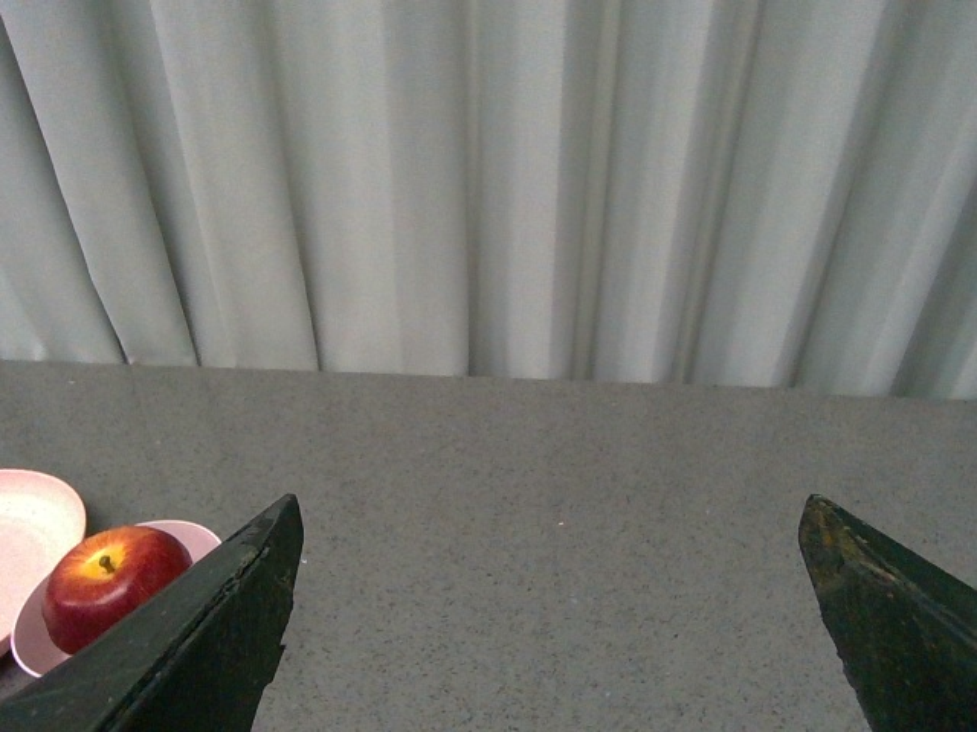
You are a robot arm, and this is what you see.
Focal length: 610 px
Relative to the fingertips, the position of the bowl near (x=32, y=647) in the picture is lower.
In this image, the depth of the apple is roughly 35.5 cm.
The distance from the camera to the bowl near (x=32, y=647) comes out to 36.0 cm.
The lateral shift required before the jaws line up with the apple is 22.7 cm left.
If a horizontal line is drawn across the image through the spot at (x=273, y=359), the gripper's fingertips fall below it.
